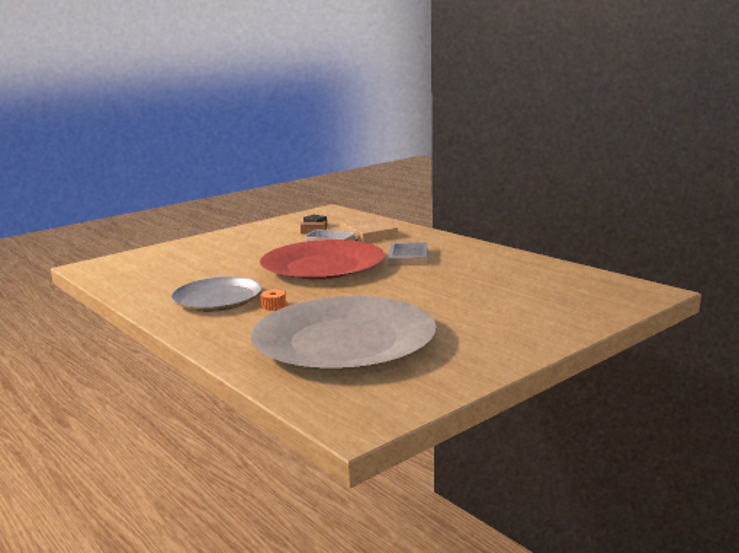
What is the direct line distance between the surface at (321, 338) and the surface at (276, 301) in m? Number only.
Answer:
0.137
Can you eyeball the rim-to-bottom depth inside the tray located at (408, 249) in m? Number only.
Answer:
0.008
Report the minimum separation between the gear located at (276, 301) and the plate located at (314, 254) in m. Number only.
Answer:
0.064
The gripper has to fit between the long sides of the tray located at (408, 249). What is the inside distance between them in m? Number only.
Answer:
0.049
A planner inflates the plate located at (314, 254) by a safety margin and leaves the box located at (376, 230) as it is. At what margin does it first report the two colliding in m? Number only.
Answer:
0.043
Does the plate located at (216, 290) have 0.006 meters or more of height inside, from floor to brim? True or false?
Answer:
True
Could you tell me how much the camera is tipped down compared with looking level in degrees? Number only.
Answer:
19
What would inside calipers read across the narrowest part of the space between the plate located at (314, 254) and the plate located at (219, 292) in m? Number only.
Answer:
0.034
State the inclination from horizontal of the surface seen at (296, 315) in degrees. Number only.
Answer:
17
